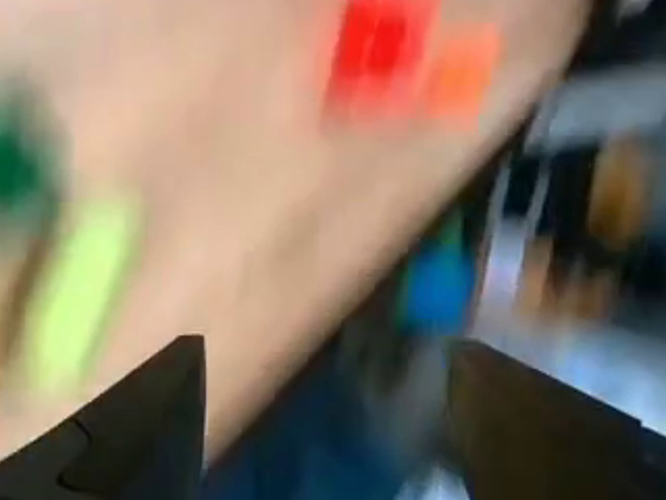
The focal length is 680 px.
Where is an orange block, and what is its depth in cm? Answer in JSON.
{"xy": [460, 69], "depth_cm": 46.9}
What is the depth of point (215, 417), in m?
0.375
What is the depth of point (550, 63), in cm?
61.1
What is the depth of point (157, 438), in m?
0.072
